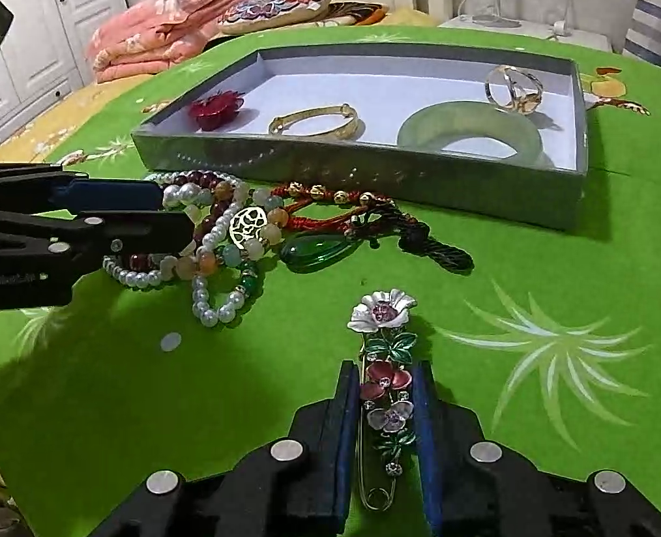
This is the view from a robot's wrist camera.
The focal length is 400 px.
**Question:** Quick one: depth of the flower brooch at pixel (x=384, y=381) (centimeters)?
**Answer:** Approximately 11.7 cm

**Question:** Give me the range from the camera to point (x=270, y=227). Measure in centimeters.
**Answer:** Approximately 18.2 cm

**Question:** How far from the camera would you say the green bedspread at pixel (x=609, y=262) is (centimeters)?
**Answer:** Approximately 14.3 cm

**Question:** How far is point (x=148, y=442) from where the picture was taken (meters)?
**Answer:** Approximately 0.131 m

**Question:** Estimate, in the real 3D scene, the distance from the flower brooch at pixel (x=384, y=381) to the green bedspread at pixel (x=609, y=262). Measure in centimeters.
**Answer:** Approximately 11.3 cm

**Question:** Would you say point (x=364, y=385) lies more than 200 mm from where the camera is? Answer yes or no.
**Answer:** No

